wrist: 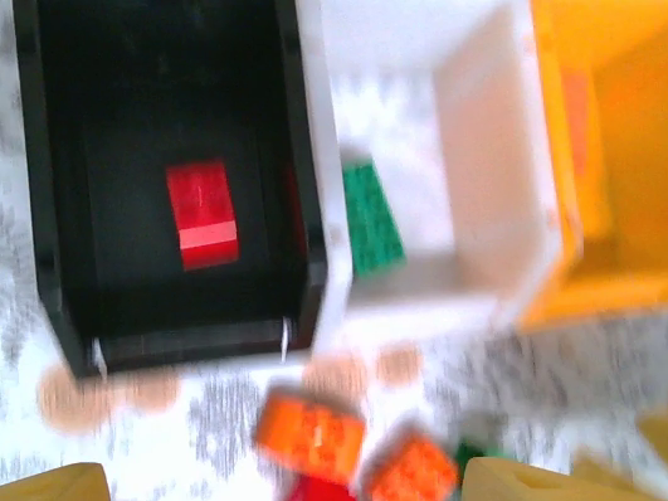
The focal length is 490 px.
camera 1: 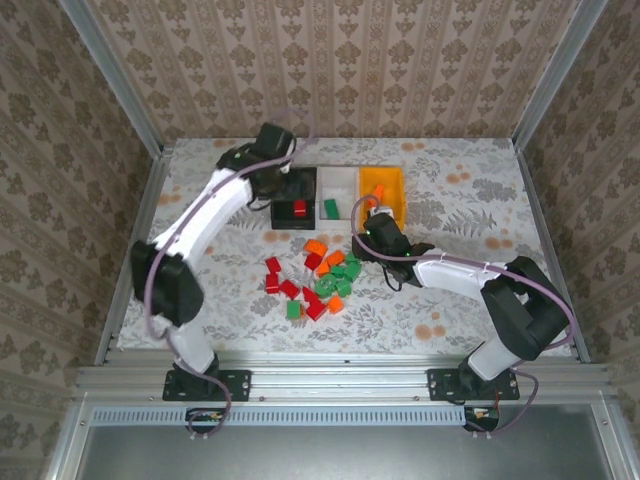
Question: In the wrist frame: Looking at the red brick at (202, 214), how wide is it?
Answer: Somewhere near 0.032 m.

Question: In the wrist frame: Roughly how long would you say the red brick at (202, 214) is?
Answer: I'd put the red brick at (202, 214) at 0.057 m.

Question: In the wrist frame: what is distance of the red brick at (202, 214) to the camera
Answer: Depth: 0.259 m.

